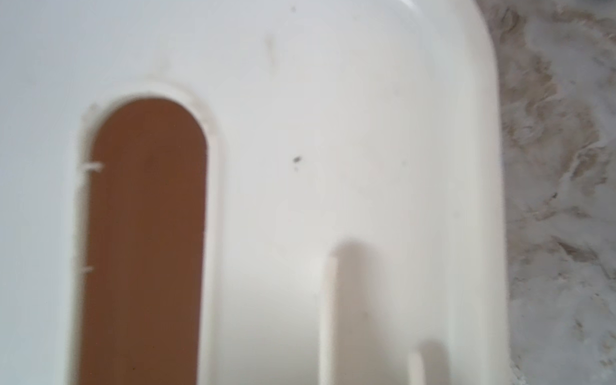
Prompt: Under 6 inches from the camera, point (11,225)? Yes or no?
Response: Yes

Prompt: What depth does the camera see point (40,369) at, in inches?
Response: The camera is 2.9 inches from point (40,369).

Prompt: From where this photo was taken, how far away is point (356,236), in inches?
Response: Around 2.8 inches.

Prompt: Depth of point (14,43) from the viewer, in inches?
Response: Roughly 3.4 inches from the viewpoint.

Prompt: What distance separates point (273,171) from point (11,225), in inches?
Response: That's roughly 2.2 inches.

Prompt: Estimate how far point (40,369) lies from point (371,179) in the physical scene. Use inches.
Response: Estimated: 3.1 inches.

